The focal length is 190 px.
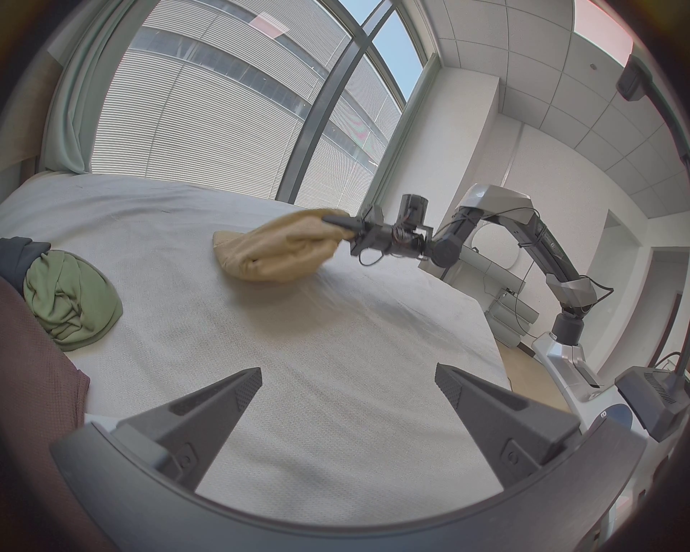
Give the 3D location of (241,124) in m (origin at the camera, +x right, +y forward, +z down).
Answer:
(-0.634, 0.852, -0.933)

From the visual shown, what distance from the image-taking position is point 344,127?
54.02 inches

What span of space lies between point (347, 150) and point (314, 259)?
5.672 feet

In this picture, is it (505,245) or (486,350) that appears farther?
(505,245)

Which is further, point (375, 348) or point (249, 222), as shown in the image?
point (249, 222)

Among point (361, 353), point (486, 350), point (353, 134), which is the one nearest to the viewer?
point (361, 353)

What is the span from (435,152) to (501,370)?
218.5 cm

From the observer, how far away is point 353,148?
158.3cm

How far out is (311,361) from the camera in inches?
7.65

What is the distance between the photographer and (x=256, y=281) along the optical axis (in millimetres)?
277

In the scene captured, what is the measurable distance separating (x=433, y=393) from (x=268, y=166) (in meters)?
1.519

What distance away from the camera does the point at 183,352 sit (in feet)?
0.422

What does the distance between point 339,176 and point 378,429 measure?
188.3 cm

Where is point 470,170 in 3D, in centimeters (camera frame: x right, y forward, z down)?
(150.3, 177.3, -125.9)

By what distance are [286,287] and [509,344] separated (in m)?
2.725

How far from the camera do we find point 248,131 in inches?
36.02

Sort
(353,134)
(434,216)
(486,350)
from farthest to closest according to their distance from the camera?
1. (434,216)
2. (353,134)
3. (486,350)

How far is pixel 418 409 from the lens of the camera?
18.2 cm

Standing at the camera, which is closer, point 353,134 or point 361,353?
point 361,353

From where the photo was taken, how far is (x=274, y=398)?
13.8cm

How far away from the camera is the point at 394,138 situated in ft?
5.624

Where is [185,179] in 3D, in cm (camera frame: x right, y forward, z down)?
(-90.4, 77.5, -54.9)

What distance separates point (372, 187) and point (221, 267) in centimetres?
196.5
